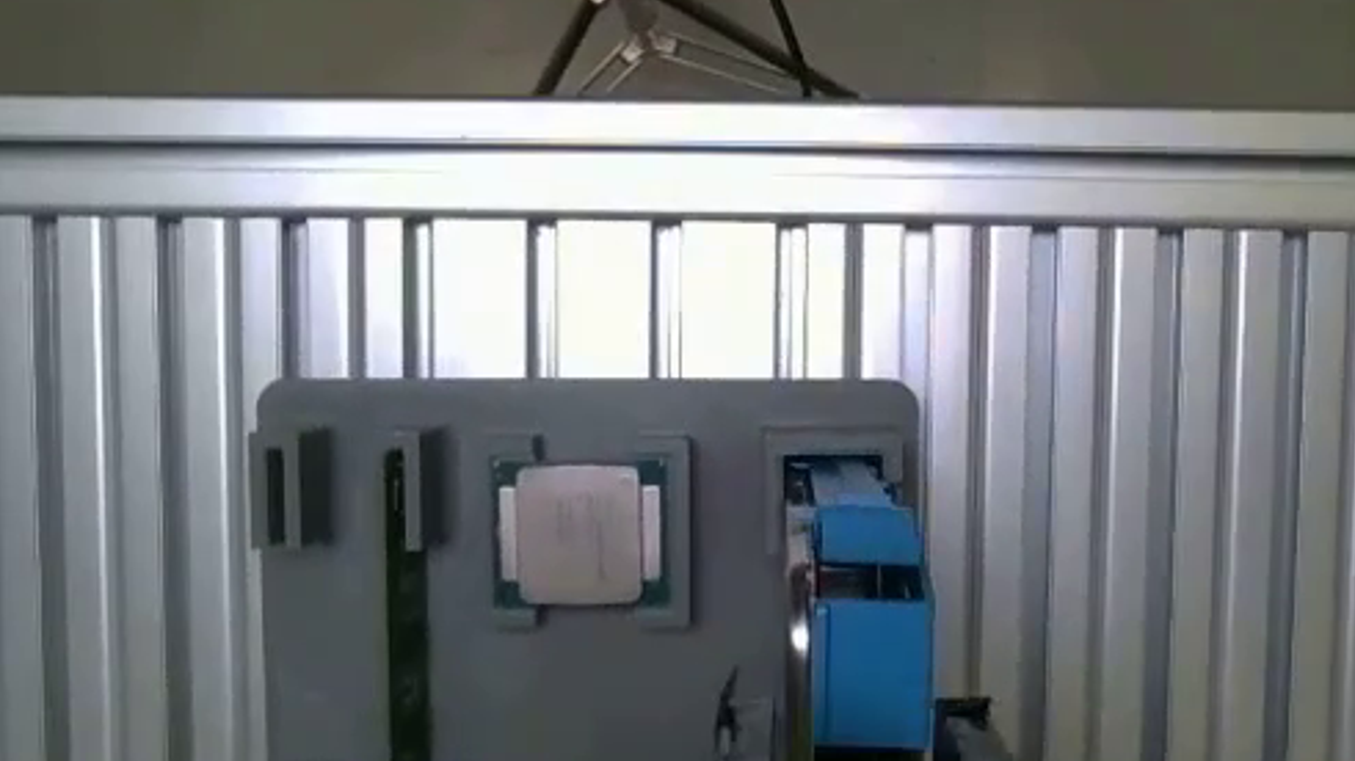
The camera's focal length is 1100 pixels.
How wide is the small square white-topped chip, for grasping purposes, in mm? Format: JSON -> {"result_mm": 37}
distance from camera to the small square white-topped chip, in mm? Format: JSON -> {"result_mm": 327}
